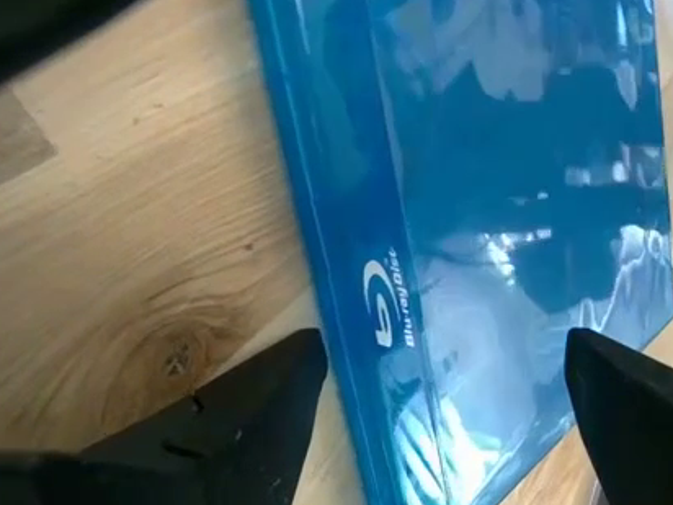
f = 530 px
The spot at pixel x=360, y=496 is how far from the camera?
Close to 11.5 centimeters.
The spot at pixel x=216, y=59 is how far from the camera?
Close to 8.7 centimeters.
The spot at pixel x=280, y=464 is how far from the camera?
Close to 8.4 centimeters.
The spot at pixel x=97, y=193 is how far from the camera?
Close to 7.7 centimeters.
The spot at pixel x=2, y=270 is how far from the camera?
Close to 7.2 centimeters.
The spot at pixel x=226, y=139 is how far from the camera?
Close to 8.8 centimeters.
